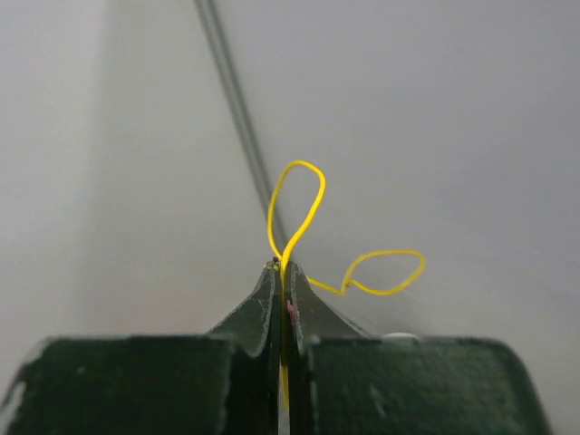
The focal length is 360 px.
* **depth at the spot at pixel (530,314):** 461 mm.
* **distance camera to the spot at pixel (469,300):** 538 mm.
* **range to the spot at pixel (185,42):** 595 mm.
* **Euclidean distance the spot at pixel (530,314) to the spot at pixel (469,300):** 88 mm.
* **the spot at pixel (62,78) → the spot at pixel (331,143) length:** 412 mm.
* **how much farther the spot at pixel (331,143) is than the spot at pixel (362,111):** 94 mm.
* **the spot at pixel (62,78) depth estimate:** 507 mm.
